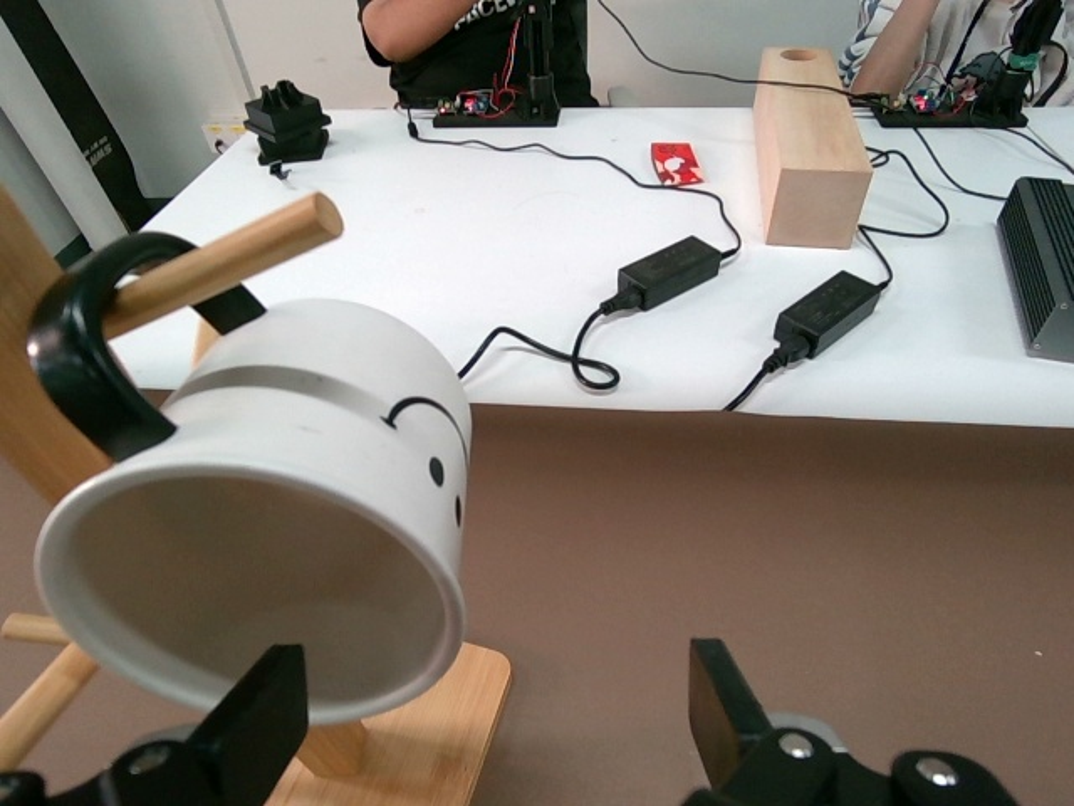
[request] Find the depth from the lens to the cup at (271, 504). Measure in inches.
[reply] 7.5 inches
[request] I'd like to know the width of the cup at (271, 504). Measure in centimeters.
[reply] 11.6 centimeters
